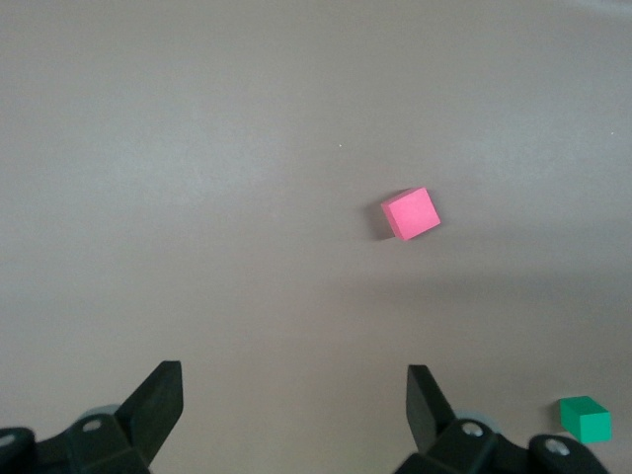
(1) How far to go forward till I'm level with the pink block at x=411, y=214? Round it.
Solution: 16 inches
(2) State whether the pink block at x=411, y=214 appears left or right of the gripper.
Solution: right
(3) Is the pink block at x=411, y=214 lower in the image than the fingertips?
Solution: no
